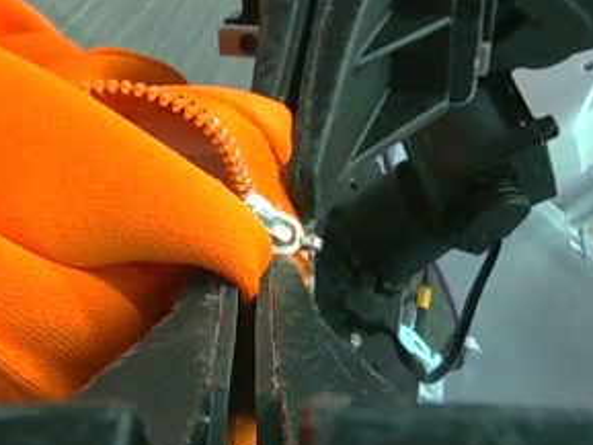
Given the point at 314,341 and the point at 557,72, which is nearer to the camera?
the point at 314,341

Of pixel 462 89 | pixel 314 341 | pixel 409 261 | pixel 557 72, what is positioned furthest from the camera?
pixel 409 261

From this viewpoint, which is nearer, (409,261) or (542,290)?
(409,261)

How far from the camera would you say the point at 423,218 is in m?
0.471

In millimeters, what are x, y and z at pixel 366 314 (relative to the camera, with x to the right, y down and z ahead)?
(41, 55, 487)

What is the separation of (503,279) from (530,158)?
0.251 m

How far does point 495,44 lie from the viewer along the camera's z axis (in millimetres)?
315

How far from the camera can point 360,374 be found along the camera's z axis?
9.0 centimetres

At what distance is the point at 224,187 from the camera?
12.5 cm

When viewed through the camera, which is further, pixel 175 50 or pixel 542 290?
pixel 542 290

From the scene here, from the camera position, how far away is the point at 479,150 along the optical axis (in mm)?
426

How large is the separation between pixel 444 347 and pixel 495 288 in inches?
4.85

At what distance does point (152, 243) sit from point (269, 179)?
1.49 inches

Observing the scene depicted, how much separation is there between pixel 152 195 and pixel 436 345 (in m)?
0.441

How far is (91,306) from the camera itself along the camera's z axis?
11.8cm

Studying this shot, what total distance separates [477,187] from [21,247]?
34.5cm

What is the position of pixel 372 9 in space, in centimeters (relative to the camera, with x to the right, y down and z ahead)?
(1.7, -4.7, 17.7)

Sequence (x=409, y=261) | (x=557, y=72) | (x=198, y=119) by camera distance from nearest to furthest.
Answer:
(x=198, y=119)
(x=557, y=72)
(x=409, y=261)

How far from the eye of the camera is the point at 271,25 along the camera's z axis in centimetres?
17.1

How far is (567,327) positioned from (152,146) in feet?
2.050

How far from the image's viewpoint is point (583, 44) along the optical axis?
32.2 centimetres

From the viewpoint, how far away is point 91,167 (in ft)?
0.391

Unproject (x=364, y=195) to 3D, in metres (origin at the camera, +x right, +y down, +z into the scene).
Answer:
(0.041, -0.017, 0.500)
